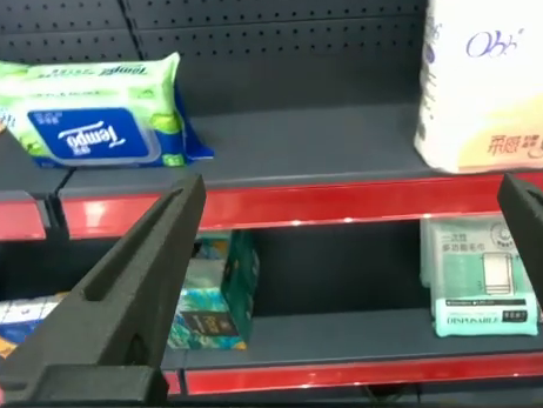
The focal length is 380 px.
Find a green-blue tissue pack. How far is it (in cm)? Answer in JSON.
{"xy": [85, 108], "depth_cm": 33.4}
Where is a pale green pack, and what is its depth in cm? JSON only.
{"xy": [484, 291], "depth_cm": 64.4}
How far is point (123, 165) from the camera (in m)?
0.379
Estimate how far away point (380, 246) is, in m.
0.770
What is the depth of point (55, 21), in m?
0.521
